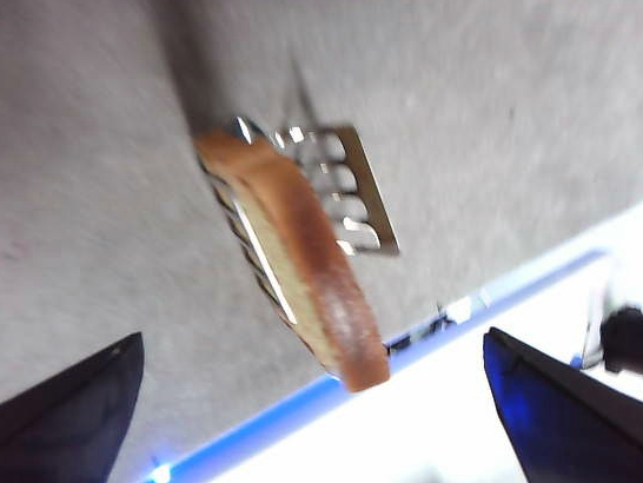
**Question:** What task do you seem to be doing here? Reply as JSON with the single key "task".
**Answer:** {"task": "handling a slice of bread at a metal rack, either placing it or taking it out"}

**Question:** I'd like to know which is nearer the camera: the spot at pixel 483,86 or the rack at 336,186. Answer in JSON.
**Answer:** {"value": "rack at 336,186"}

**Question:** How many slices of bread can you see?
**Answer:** Just one slice

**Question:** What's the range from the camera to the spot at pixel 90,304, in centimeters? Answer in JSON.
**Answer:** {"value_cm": 27.5}

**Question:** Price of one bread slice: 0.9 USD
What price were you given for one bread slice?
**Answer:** The price given for one bread slice is 0.9 USD.

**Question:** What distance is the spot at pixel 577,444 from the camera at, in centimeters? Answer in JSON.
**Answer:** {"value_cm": 8.0}

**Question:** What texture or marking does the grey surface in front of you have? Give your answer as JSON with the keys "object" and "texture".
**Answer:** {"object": "grey surface", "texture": "mottled, with faint uneven speckling"}

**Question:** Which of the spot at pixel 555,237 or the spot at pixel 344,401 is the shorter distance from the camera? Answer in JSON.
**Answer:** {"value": "spot at pixel 344,401"}

